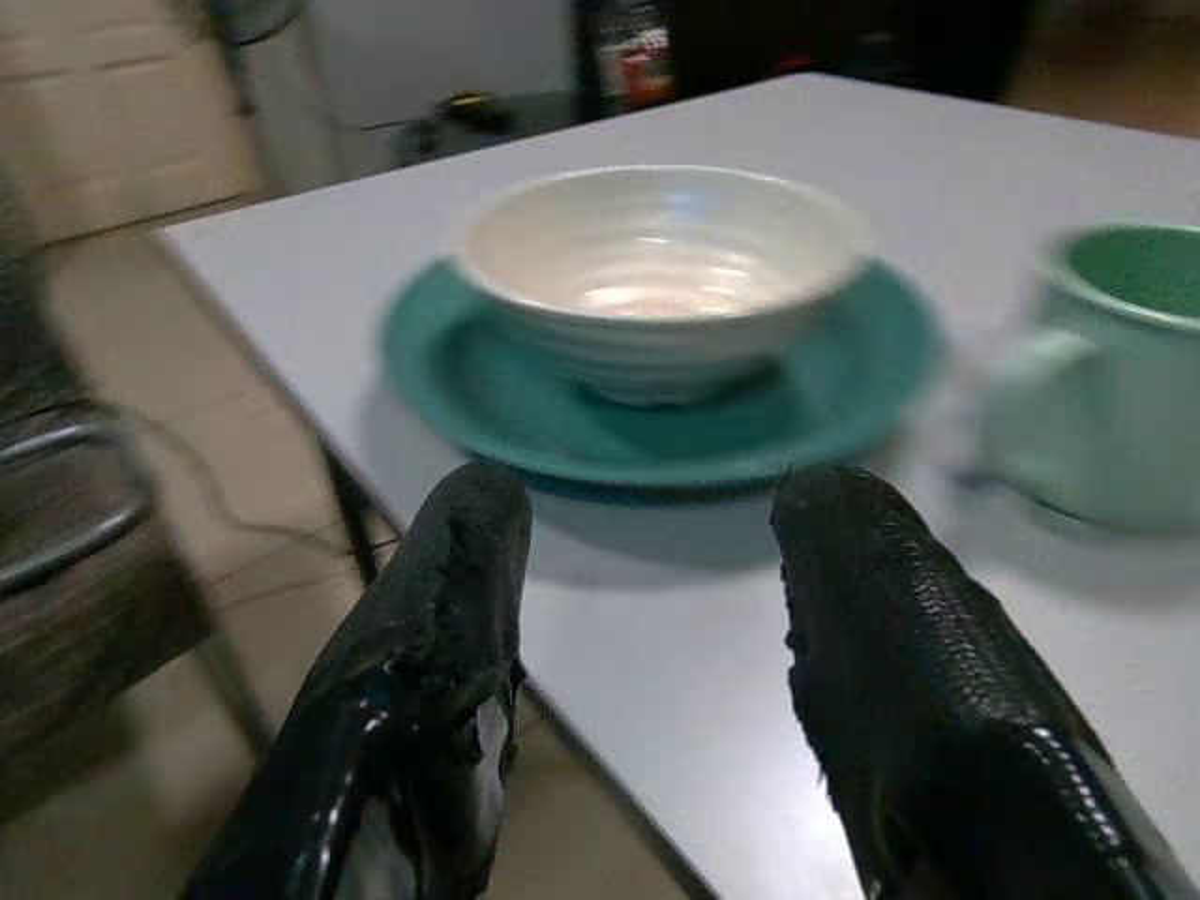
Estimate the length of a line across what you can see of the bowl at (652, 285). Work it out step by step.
Real span ~ 12.5 cm
Endpoints: (477, 285), (842, 285)
Span in pixels = 842 - 477 = 365 px
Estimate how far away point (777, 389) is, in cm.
30.5
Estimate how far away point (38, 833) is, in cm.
83.8
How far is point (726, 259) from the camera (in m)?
0.337
